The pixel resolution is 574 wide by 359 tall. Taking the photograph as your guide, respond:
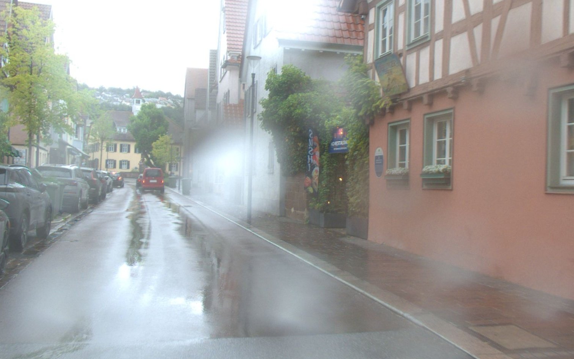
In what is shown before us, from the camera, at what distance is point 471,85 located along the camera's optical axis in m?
9.90

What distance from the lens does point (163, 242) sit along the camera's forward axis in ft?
43.5

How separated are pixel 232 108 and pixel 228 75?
4.05m

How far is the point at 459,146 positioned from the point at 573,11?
10.3ft

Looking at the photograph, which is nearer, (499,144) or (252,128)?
(499,144)

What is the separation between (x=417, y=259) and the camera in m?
10.7

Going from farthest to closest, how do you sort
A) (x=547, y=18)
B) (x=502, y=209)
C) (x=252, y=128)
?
1. (x=252, y=128)
2. (x=502, y=209)
3. (x=547, y=18)

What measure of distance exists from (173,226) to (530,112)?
1129 centimetres

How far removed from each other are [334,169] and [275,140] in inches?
146

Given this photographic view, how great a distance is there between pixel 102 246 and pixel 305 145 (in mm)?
7749

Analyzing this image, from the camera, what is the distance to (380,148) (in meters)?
13.4

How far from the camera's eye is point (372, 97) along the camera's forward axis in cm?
1306

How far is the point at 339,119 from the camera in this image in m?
16.1

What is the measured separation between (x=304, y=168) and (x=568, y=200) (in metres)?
11.1

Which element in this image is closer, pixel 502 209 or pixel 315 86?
pixel 502 209

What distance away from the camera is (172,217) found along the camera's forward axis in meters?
20.7

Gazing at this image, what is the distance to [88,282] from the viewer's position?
27.3 feet

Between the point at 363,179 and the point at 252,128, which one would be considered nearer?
the point at 363,179

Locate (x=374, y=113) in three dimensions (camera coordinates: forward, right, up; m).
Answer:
(13.70, 1.95, 1.41)

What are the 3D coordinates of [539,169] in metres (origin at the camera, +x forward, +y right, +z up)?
(8.15, 3.37, 0.12)

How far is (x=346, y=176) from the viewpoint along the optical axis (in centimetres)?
1702

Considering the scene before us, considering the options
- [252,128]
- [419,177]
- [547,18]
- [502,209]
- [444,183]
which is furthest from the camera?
[252,128]

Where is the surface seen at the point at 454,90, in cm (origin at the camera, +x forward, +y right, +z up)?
(1021, 281, 143)
